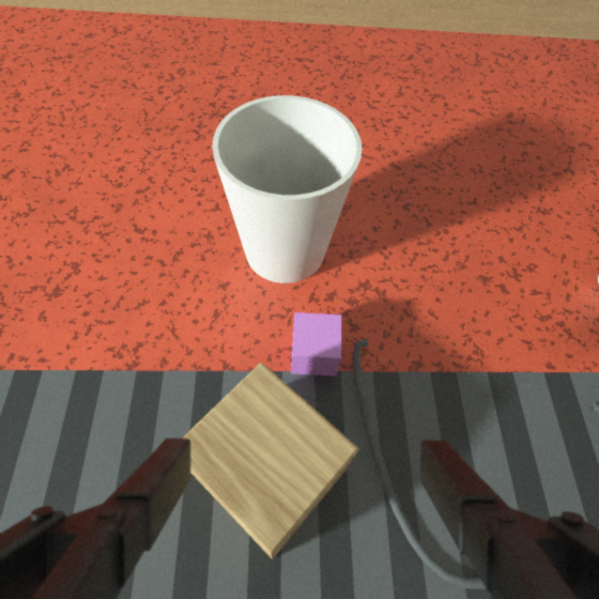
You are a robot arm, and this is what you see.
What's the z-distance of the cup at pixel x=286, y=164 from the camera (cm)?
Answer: 32.4 centimetres from the camera.
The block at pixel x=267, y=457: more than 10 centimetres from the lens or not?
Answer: Yes.
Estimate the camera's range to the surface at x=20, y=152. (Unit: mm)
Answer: About 395 millimetres.
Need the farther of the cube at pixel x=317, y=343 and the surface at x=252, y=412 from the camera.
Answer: It would be the cube at pixel x=317, y=343.
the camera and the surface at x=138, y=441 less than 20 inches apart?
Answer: Yes.
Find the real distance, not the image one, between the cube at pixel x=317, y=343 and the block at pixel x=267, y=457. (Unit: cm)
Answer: About 8.0 centimetres apart.
